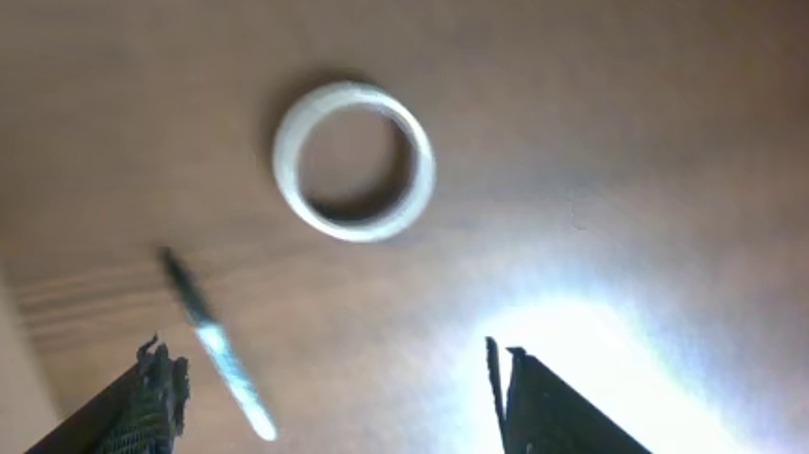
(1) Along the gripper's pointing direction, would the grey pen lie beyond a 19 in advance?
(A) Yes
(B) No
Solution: B
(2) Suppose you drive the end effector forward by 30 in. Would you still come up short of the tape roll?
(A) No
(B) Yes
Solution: A
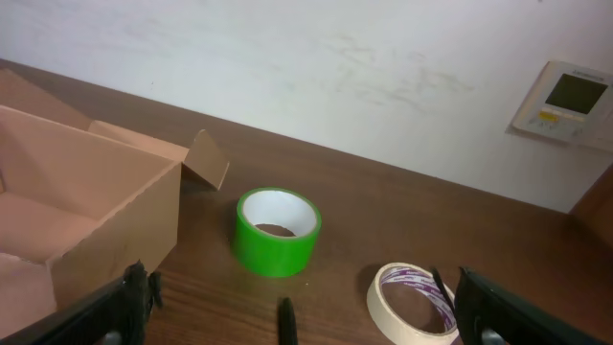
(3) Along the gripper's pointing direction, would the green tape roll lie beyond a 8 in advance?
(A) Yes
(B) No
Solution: B
